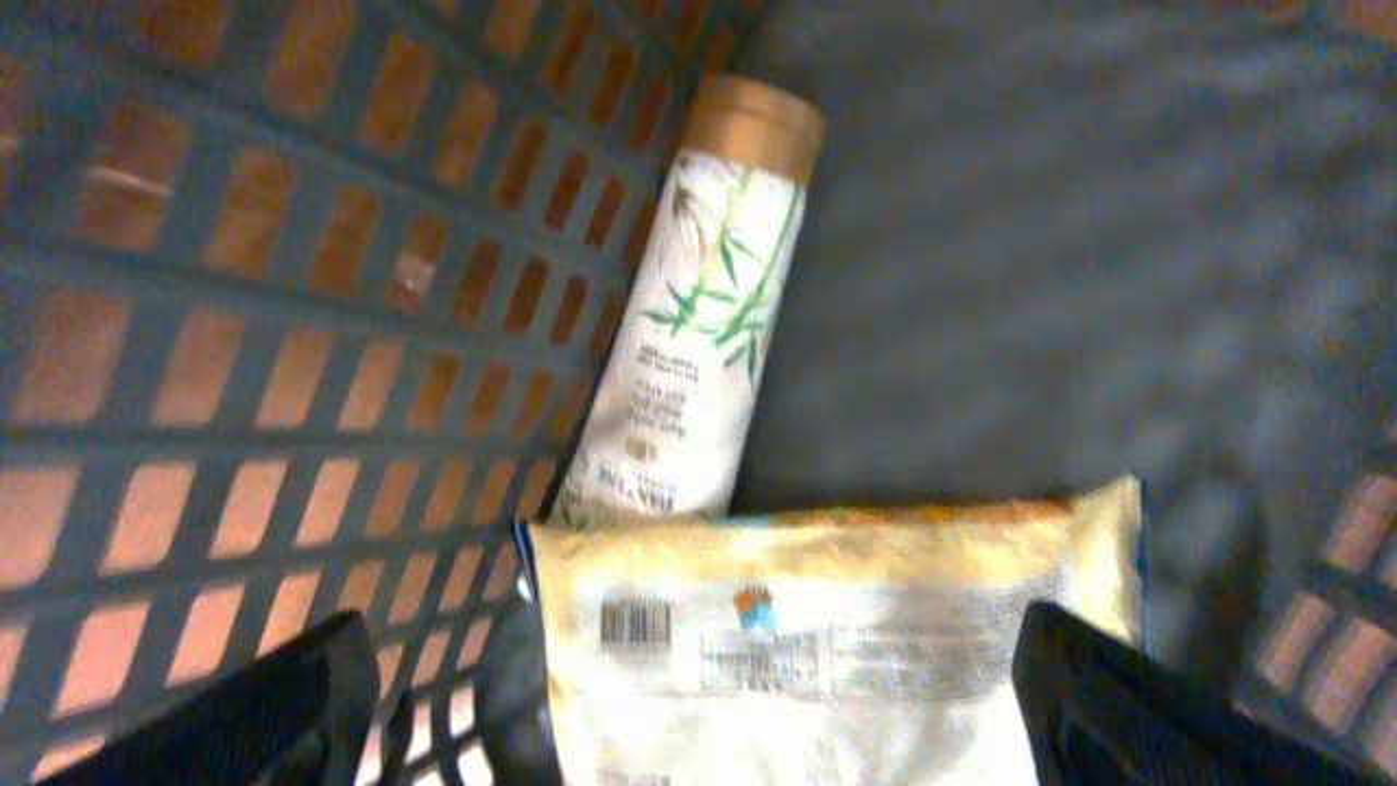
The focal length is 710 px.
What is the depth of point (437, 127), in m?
0.17
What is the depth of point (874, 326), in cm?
25.4
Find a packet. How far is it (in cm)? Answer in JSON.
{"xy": [782, 653], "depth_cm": 24.1}
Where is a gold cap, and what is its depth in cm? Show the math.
Position in the image: (758, 127)
Endpoints: (690, 105), (819, 146)
Span in the image = √((819 − 690)² + (146 − 105)²) = 135 px
Real span ≈ 4.7 cm
Distance from the camera = focal length × real span ÷ span in the image = 710 × 4.7 ÷ 135 = 24.7 cm
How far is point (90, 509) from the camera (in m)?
0.14
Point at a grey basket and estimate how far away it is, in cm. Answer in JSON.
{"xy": [332, 184], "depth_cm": 15.7}
